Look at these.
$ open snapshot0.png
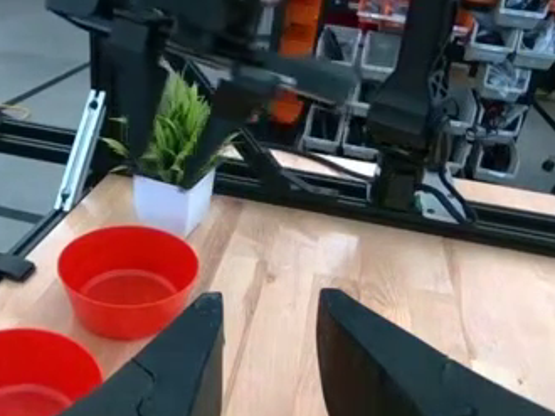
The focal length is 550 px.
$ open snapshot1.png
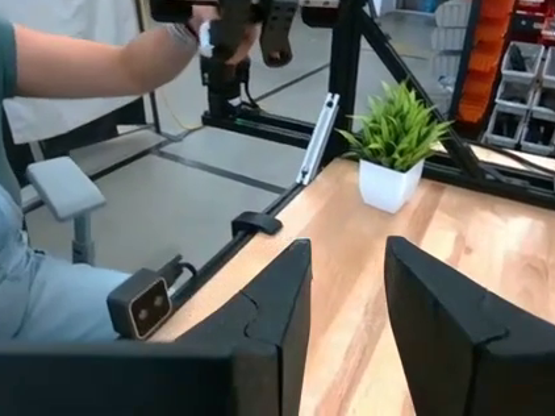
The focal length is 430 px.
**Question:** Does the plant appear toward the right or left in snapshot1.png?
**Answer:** right

